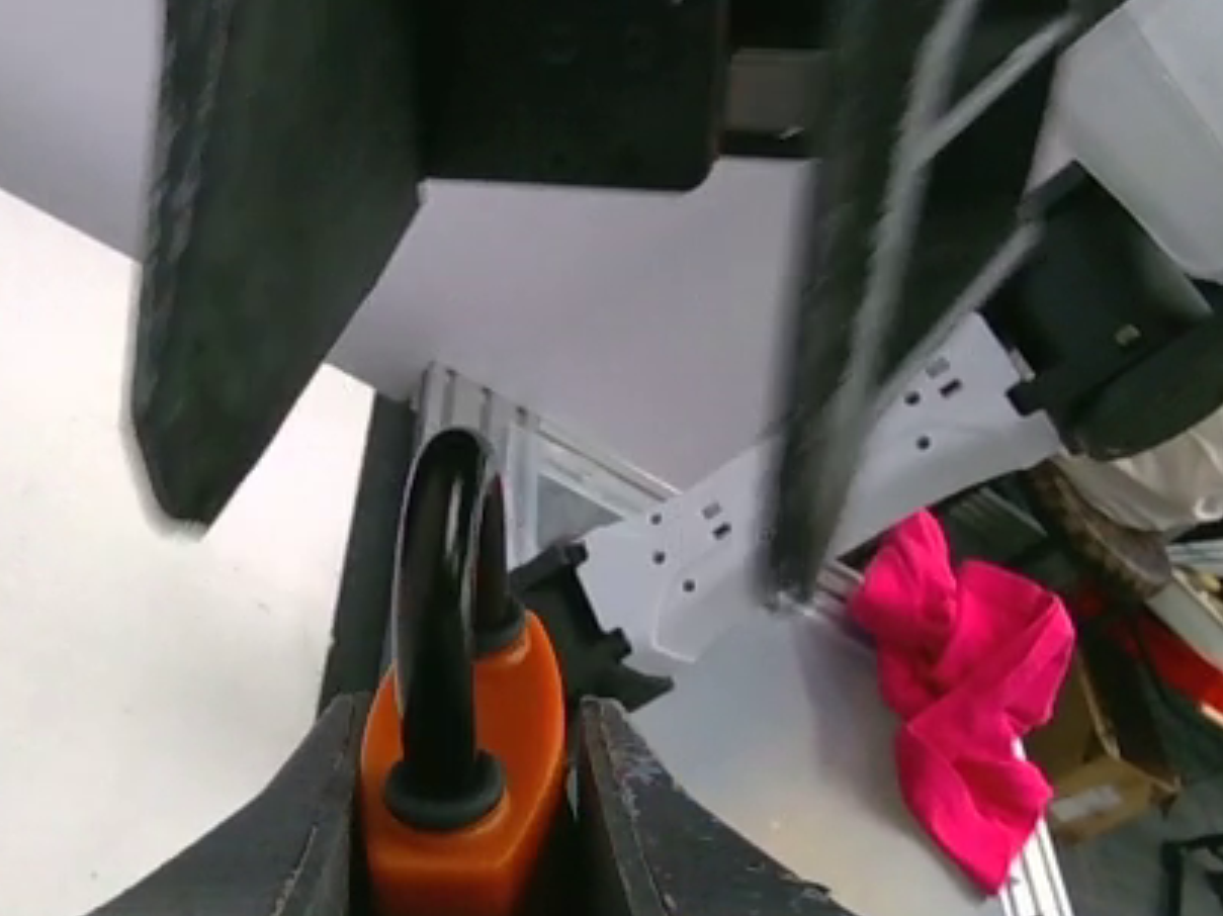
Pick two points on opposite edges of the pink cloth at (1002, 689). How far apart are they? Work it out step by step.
Real span ~ 12.4 cm
Edges: (901, 718), (1065, 672)
Span in pixels = sqrt((1065 - 901)**2 + (718 - 672)**2) = 170 px
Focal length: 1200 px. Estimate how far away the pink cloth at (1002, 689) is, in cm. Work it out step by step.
Distance = focal length * real span / span in pixels = 1200 * 12.4 / 170 = 87.5 cm
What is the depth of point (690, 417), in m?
0.85
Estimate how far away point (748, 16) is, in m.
0.15
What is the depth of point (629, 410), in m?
0.85
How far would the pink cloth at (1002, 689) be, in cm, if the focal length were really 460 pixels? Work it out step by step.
Distance = focal length * real span / span in pixels = 460 * 12.4 / 170 = 33.6 cm
